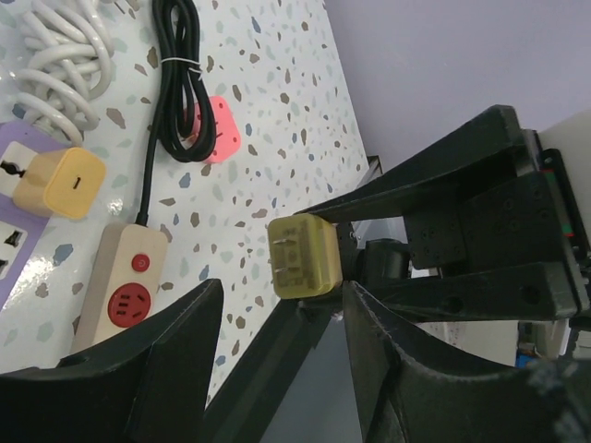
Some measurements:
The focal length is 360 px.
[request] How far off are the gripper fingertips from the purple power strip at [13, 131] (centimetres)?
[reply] approximately 20.9 centimetres
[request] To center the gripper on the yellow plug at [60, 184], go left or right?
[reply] left
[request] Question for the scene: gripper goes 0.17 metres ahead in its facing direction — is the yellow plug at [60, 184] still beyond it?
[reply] nope
